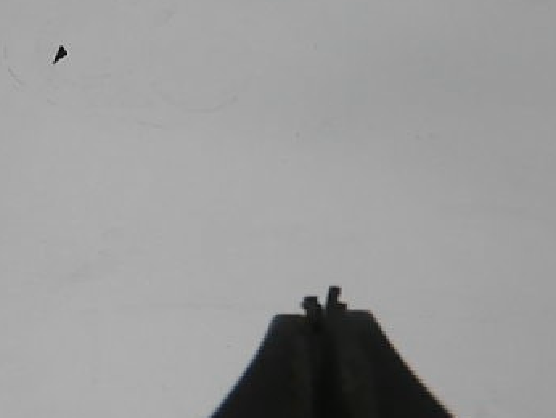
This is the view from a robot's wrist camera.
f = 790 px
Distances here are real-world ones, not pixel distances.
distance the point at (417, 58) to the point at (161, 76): 4.9 inches.
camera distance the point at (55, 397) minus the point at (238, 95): -2.5 inches.
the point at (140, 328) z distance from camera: 12.7 inches.
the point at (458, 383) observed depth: 12.4 inches.
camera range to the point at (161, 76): 14.8 inches.
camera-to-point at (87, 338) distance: 12.6 inches.
